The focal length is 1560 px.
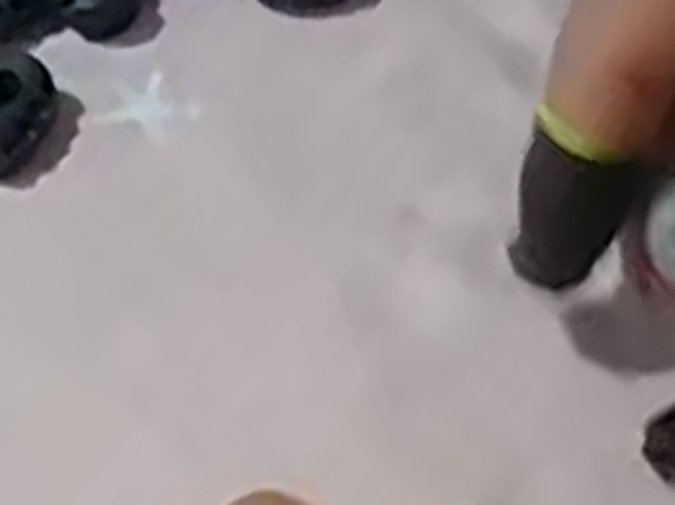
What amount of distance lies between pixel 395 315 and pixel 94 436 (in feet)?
0.17

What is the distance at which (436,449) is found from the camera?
257 millimetres

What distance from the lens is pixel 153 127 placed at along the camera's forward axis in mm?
283

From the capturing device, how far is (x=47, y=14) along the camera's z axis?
0.929 feet

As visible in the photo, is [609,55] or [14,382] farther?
[14,382]

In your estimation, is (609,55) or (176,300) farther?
(176,300)

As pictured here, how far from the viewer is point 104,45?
0.29 meters

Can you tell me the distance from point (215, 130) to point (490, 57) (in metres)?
0.05

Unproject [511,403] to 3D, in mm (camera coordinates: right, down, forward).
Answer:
(29, 25, 260)

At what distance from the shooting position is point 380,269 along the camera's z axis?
0.887 feet

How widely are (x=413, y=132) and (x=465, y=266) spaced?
0.03 m

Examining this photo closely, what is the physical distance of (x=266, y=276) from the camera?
270mm

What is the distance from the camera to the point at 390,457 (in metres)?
0.26

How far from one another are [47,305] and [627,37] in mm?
111

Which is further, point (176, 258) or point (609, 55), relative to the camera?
point (176, 258)

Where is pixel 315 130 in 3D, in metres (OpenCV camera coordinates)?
(-0.004, -0.022, 0.283)

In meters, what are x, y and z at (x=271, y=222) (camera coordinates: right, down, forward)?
(-0.011, -0.005, 0.275)

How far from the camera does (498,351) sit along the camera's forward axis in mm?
263

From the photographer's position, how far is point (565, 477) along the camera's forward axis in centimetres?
25.4

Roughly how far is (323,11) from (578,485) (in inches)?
3.98

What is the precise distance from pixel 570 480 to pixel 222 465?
0.06m
